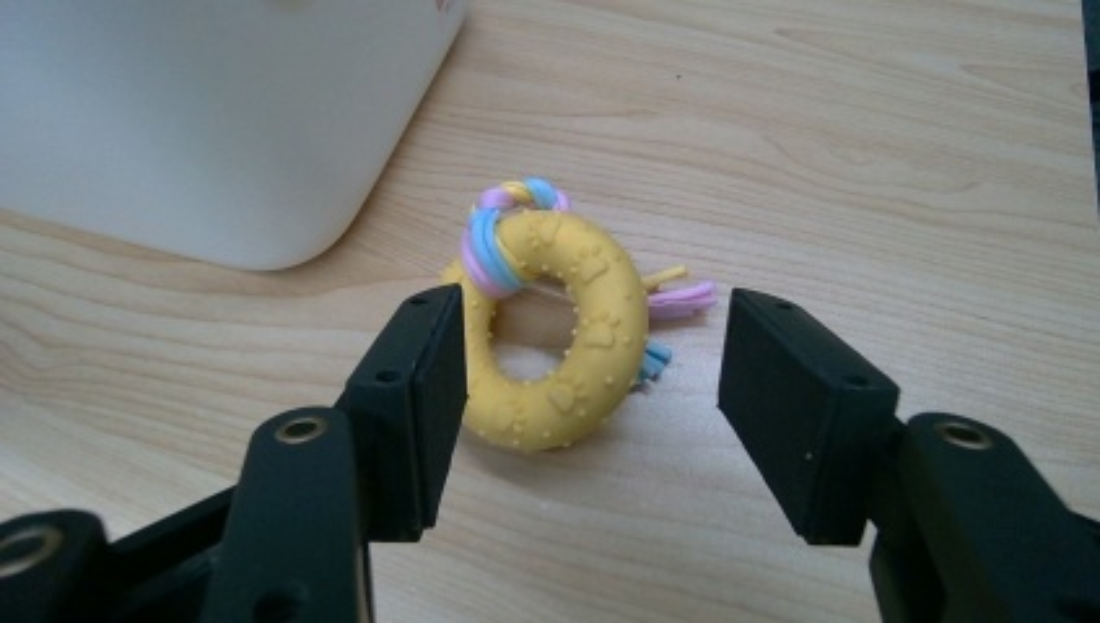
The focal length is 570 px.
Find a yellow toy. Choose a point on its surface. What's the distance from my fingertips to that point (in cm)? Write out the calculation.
Where the fingertips would meet: pixel (593, 354), depth ~ 11.2 cm
Yellow toy: pixel (527, 245), depth ~ 15.9 cm
Ahead = object depth - fingertip depth = 15.9 - 11.2 = 4.7 cm
Right of the fingertips ~ -1.5 cm
Down from the fingertips ~ -2.7 cm
Straight-line distance = sqrt(ahead**2 + right**2 + down**2) = sqrt(4.7**2 + (-1.5)**2 + (-2.7)**2) = 5.6 cm
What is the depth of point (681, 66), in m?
0.238
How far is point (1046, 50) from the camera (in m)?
0.233
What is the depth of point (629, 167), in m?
0.216
